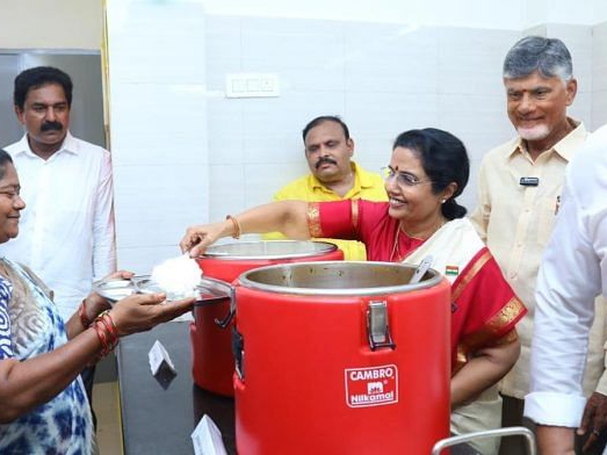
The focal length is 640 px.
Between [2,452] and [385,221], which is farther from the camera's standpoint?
[385,221]

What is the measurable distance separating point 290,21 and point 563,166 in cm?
164

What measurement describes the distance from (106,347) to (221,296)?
0.79ft

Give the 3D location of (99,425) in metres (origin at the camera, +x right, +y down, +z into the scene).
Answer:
(-1.09, 1.06, 3.37)

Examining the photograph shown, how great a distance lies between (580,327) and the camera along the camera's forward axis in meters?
1.02

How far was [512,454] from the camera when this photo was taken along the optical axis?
1716mm

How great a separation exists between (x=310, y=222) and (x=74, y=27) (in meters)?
3.08

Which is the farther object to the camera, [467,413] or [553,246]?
[467,413]

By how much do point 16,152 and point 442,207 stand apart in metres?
1.88

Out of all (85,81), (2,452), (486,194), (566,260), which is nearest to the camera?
(566,260)

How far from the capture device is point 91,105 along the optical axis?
13.1 ft

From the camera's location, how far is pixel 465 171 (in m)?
1.48

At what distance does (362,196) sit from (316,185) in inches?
8.5

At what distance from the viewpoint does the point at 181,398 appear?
1.41 m

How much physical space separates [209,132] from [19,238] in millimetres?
936

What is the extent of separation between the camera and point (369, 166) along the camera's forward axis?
124 inches

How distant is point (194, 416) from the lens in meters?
1.30

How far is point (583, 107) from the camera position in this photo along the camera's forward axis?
3380mm

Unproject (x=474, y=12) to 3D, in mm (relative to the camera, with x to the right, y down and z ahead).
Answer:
(872, -1101, 3280)

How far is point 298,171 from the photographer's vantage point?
3.04m

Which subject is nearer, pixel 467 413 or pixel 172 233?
pixel 467 413

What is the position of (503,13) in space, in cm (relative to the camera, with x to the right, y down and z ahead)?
(104, -111, 334)

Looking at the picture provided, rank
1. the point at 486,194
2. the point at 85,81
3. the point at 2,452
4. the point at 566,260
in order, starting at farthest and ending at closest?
the point at 85,81, the point at 486,194, the point at 2,452, the point at 566,260
